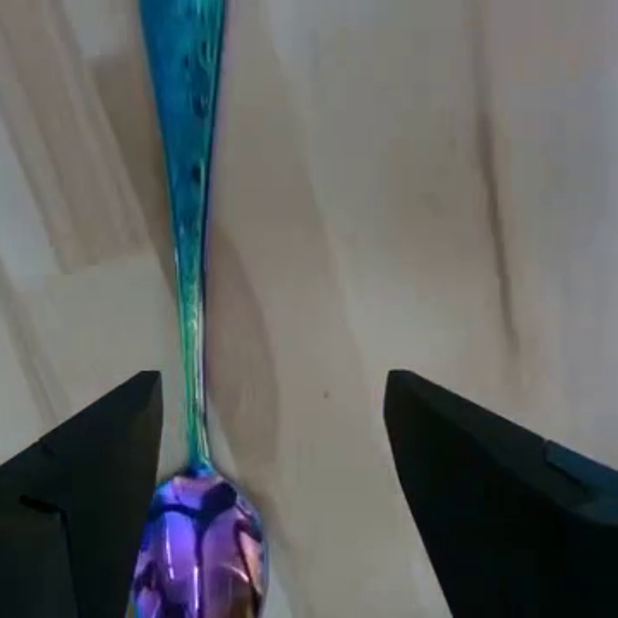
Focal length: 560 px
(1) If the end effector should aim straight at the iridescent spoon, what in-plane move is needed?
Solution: 0.8 inches to the left, then 2.7 inches down
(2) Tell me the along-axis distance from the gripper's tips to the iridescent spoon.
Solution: 1.0 inches
